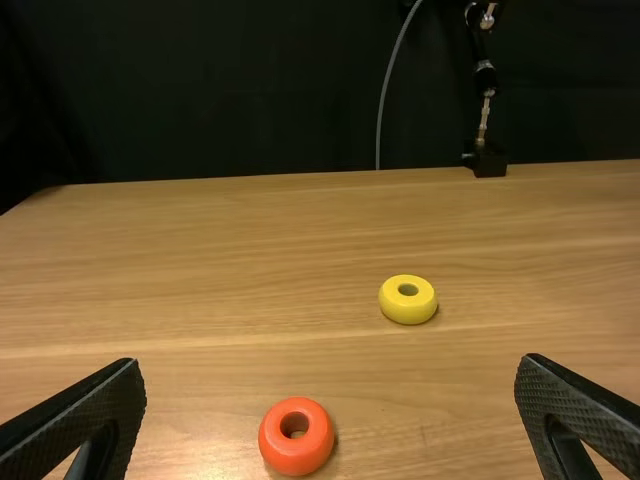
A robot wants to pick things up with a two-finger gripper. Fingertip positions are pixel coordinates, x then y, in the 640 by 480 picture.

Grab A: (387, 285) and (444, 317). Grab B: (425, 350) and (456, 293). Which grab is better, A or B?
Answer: A

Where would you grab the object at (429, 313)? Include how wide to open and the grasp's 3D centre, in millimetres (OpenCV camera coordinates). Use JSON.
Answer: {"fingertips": [[365, 300], [449, 311]], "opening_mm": 69, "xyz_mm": [70, 57, 328]}

